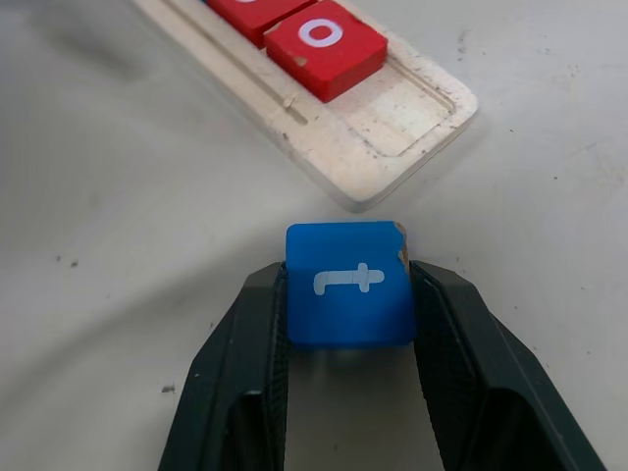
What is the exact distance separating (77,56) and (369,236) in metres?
0.118

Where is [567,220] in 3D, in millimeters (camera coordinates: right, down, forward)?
(73, -4, 109)

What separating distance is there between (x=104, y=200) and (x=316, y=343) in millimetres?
73

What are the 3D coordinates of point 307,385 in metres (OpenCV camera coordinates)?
(0.000, 0.036, 0.092)

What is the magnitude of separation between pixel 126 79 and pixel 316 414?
0.118m

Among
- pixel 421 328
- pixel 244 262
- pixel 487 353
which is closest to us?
pixel 487 353

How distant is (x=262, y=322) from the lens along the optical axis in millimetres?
70

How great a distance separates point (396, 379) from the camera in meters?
0.093

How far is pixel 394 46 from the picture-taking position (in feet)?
0.435

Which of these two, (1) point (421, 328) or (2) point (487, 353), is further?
(1) point (421, 328)

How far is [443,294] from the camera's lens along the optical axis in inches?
2.99

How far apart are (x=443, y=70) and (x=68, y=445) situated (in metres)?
0.147

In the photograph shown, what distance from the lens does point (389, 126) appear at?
0.118 metres

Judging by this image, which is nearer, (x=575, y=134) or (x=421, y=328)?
(x=421, y=328)

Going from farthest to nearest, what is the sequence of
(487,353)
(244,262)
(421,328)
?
(244,262) > (421,328) > (487,353)

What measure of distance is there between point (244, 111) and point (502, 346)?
0.098 metres

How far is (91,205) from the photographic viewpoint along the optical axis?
0.109 meters

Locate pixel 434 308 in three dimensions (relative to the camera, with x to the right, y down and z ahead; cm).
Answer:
(2.5, 1.5, 7.7)

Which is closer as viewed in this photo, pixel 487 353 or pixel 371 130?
pixel 487 353

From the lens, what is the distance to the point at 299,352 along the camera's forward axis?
96 mm

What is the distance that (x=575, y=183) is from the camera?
114 millimetres

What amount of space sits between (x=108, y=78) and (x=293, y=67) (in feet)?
0.203

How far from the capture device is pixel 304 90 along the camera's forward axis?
12.3cm
